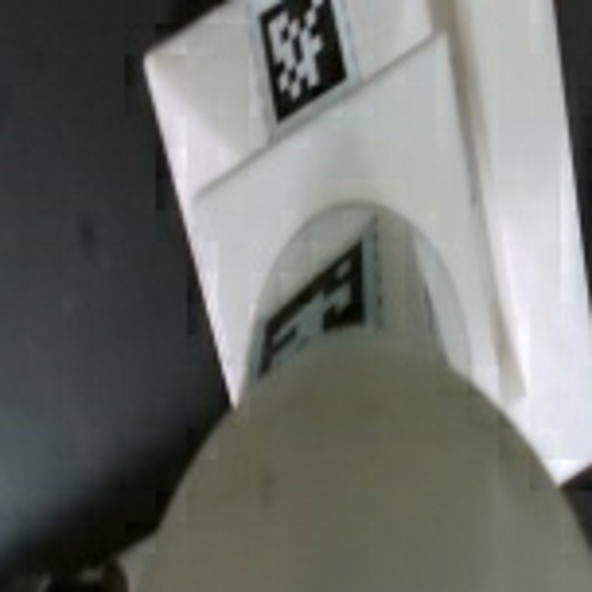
Q1. Tell me how far into the scene point (496, 208) sits, measured from the camera. Answer in meters.
A1. Looks like 0.17 m.

Q2. Depth check: which is nearer the camera, point (442, 79) or point (146, 508)?
A2. point (442, 79)

Q3. If I'm looking through this camera, how far away is point (87, 149) in meters?
A3. Close to 0.20 m.

Q4. Need depth of point (9, 142) from the camera. Answer in meters.
A4. That's 0.20 m.

Q5. Can you tell how far point (149, 477) is from the camera in meters?
A5. I'd estimate 0.22 m.

